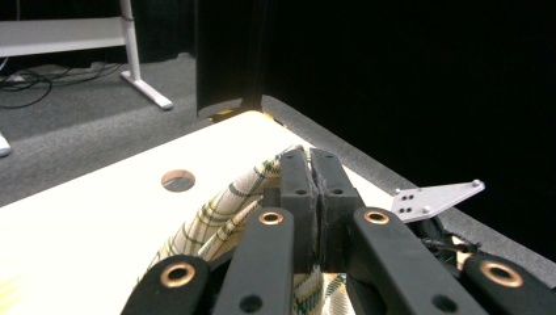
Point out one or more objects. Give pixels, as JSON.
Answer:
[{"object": "cloth", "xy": [223, 210]}]

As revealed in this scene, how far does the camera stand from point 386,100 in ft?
3.994

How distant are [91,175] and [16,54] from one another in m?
1.393

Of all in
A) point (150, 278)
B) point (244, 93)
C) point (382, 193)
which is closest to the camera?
point (150, 278)

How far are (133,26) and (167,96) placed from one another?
40.4cm

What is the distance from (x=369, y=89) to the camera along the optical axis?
1247 millimetres

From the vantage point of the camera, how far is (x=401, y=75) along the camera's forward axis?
1138mm

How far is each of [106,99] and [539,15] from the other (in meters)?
1.872

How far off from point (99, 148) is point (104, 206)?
3.510 feet

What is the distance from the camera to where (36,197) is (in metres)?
0.355

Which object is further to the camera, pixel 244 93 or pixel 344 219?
pixel 244 93

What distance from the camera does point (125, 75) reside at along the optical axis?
1745 mm

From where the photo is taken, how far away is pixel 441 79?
3.458ft

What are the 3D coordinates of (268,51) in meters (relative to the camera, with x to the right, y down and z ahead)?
(-0.049, -0.516, 1.385)

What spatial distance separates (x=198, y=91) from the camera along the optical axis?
1344mm

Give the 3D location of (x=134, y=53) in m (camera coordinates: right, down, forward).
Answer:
(-0.822, -0.598, 1.617)

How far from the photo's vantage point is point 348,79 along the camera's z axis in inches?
50.85

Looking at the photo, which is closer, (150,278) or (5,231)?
(150,278)
